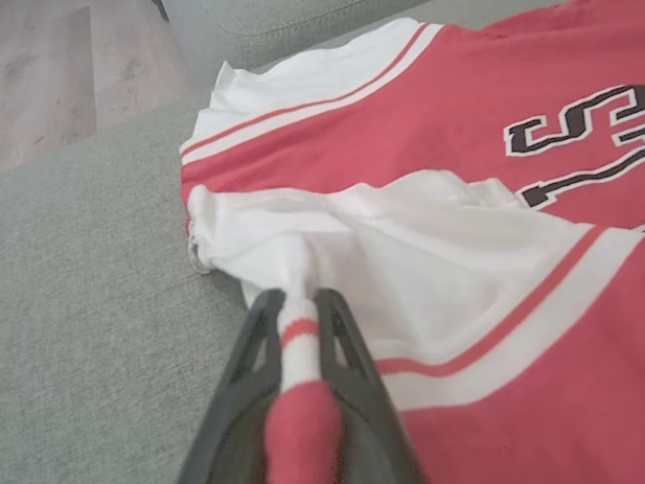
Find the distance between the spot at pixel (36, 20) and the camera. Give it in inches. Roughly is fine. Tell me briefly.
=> The spot at pixel (36, 20) appears at a camera distance of 78in.
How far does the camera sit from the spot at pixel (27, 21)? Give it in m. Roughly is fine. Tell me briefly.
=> Measured from the camera, the spot at pixel (27, 21) is 2.01m away.
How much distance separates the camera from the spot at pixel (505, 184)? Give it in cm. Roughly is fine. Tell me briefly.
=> Measured from the camera, the spot at pixel (505, 184) is 19cm away.
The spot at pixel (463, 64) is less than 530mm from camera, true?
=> Yes
